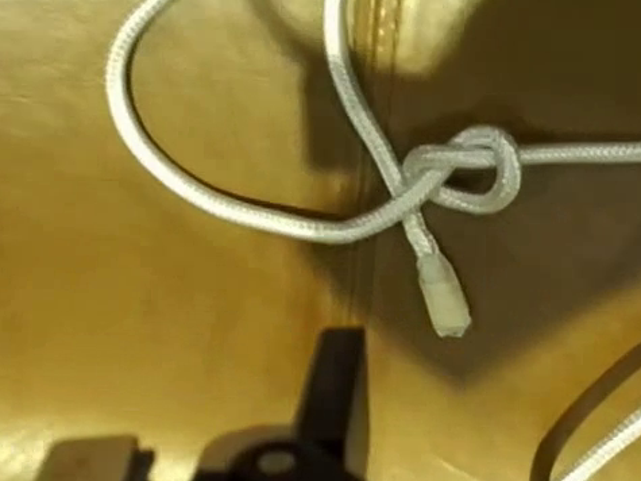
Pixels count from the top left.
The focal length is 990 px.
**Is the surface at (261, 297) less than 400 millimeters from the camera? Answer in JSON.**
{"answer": true}

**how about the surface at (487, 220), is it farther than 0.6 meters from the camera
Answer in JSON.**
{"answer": false}

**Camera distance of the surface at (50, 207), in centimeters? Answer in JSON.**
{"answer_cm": 31.0}

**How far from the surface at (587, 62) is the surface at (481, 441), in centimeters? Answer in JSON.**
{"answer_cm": 12.3}

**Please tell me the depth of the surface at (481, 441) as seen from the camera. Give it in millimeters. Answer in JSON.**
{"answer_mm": 310}

